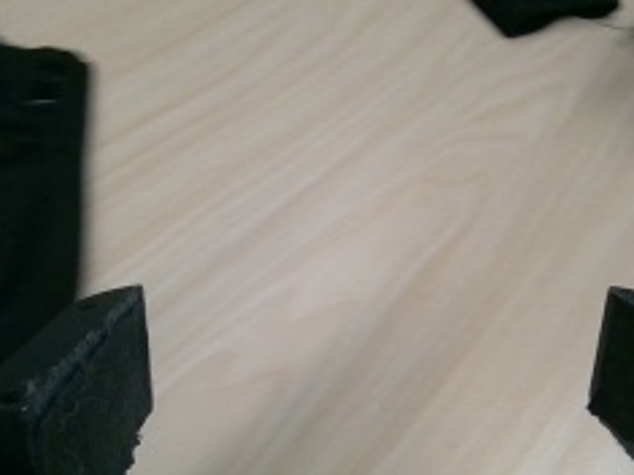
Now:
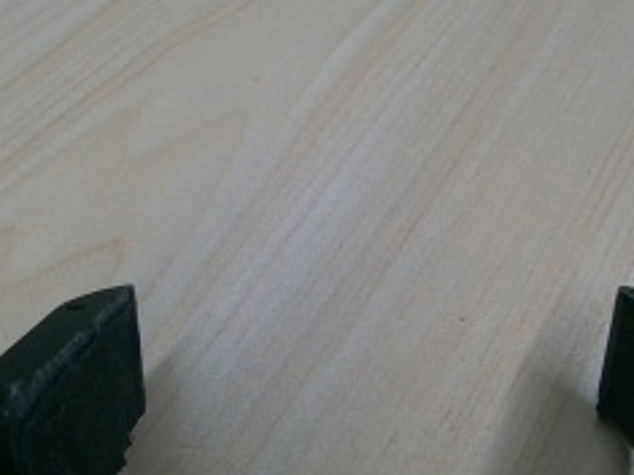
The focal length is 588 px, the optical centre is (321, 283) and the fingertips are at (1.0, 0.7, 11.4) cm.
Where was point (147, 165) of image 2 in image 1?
[299, 327]
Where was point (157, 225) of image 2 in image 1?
[306, 364]
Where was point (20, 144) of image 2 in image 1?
[230, 300]
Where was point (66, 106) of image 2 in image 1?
[254, 280]
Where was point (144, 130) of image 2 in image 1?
[297, 304]
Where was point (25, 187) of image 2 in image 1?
[234, 329]
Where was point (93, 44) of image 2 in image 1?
[268, 240]
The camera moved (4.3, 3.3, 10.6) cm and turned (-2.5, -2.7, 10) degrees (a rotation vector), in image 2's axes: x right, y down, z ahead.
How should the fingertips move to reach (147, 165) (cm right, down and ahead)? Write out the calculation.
In image 1: (299, 327)
Lens distortion: small
With the camera's turn undone = (299, 327) rotated by (2.5, 2.7, -10) degrees = (332, 302)
Shift in x = 332 - 147 = 185 px
Pixels from centre = 332 - 321 = 11 px
Depth = (focal length × move right - pixels from centre × move ahead) / shift = (588 × 4.3 - 11 × 10.6) / 185 = (2528.4 - 116.6) / 185 = 2411.8 / 185 = 13.0 cm
Right of the camera = (x - centre x) × depth / focal length = (147 - 321) × 13.0 / 588 = -3.8 cm
Down from the camera = (y - centre y) × depth / focal length = (165 - 283) × 13.0 / 588 = -2.6 cm
From the fingertips = (right, down, depth) - fingertips = (-3.8, -2.6, 13.0) - (1.0, 0.7, 11.4) = (-4.8, -3.3, 1.6) cm
Between the fingers? no
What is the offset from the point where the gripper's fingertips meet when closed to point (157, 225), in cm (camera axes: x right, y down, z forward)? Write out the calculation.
In image 1: (306, 364)
Lens distortion: small
With the camera's turn undone = (306, 364) rotated by (2.5, 2.7, -10) degrees = (346, 337)
Shift in x = 346 - 157 = 189 px
Pixels from centre = 346 - 321 = 25 px
Depth = (focal length × move right - pixels from centre × move ahead) / shift = (588 × 4.3 - 25 × 10.6) / 189 = (2528.4 - 265) / 189 = 2263.4 / 189 = 12.0 cm
Right of the camera = (x - centre x) × depth / focal length = (157 - 321) × 12.0 / 588 = -3.3 cm
Down from the camera = (y - centre y) × depth / focal length = (225 - 283) × 12.0 / 588 = -1.2 cm
From the fingertips = (right, down, depth) - fingertips = (-3.3, -1.2, 12.0) - (1.0, 0.7, 11.4) = (-4.3, -1.9, 0.6) cm
Between the fingers? maybe
